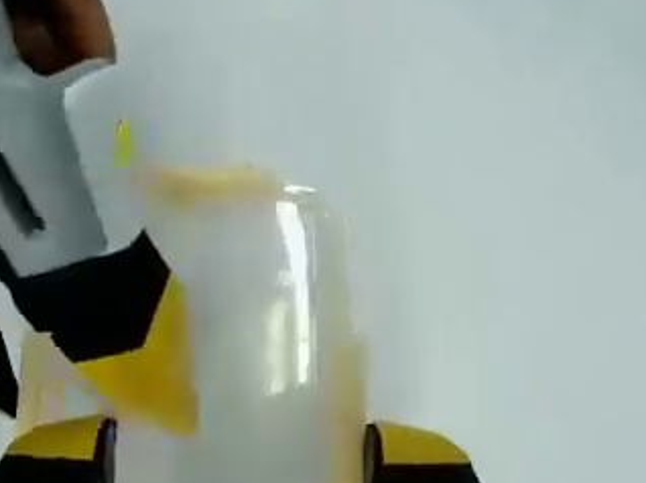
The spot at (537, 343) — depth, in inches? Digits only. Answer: 8.2
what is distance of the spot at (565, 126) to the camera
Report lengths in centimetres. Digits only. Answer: 26.1
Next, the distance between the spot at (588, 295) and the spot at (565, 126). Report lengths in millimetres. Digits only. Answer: 118
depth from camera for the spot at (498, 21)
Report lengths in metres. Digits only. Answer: 0.298
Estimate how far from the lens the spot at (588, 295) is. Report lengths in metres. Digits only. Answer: 0.218
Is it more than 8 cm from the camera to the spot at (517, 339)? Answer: yes
